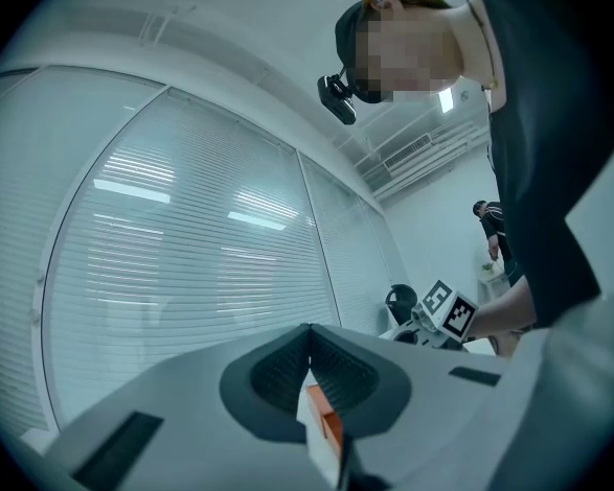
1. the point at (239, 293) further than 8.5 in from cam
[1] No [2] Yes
[2]
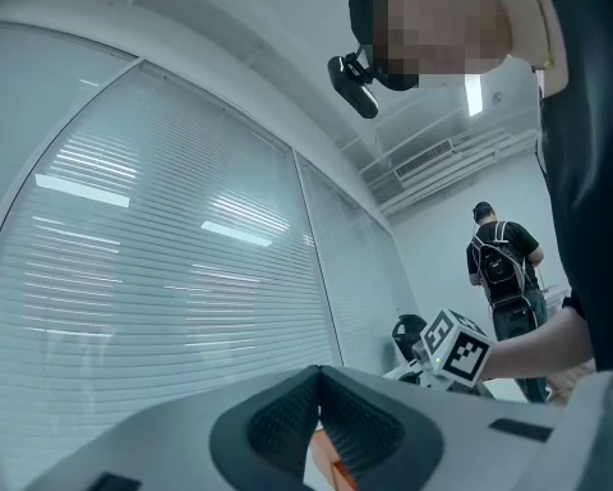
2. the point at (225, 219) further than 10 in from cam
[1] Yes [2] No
[1]
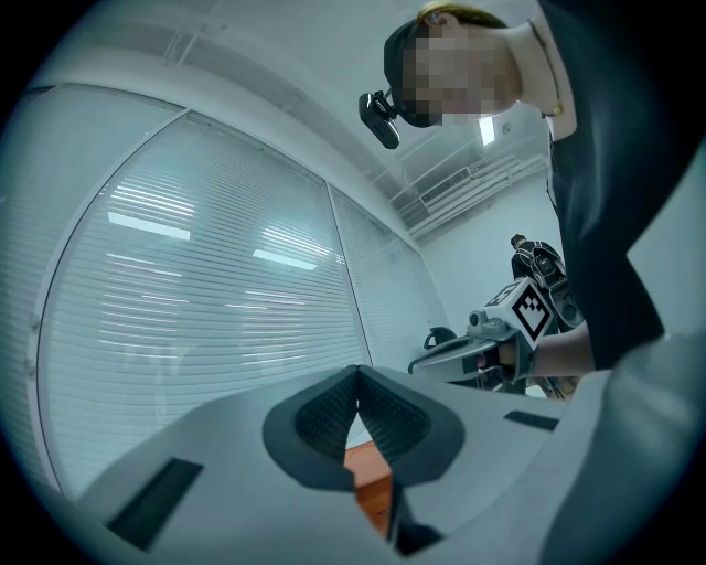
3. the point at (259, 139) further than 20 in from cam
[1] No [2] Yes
[2]
